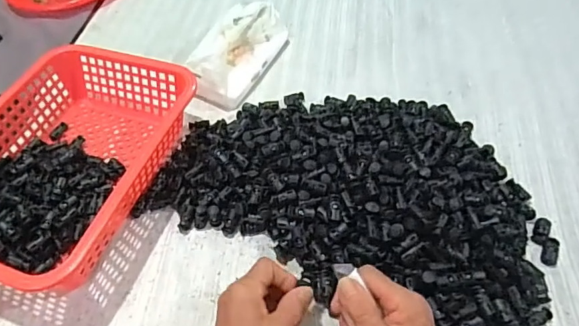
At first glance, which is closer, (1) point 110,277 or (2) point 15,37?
(1) point 110,277

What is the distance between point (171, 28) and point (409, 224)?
1.541ft

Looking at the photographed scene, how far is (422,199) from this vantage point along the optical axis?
0.48 meters

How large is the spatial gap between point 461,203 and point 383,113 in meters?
0.15

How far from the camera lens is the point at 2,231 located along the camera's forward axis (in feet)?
1.50

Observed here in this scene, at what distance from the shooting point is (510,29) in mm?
706

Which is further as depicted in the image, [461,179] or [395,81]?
[395,81]

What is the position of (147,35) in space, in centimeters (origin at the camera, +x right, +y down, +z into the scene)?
(-22.0, -19.7, 69.4)

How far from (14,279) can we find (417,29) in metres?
0.60

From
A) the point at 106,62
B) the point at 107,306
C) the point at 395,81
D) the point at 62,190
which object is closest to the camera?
the point at 107,306

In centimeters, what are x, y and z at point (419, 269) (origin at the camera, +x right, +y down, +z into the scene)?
(11.5, 9.6, 45.0)

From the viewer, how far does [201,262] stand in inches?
18.64

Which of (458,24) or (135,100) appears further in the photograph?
(458,24)

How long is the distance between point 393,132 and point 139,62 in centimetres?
30.8

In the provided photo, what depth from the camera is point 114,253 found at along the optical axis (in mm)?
476

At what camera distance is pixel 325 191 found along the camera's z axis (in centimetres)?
48.7

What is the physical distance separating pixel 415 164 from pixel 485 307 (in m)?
0.14

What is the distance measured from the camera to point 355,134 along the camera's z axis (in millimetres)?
536

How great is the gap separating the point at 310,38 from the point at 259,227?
331mm

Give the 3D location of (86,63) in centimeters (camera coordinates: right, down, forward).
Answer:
(-26.1, -12.8, 56.9)

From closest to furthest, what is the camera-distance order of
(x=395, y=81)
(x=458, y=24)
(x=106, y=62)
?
(x=106, y=62)
(x=395, y=81)
(x=458, y=24)

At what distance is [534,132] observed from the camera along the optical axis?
58.6cm

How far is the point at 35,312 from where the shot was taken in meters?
0.43
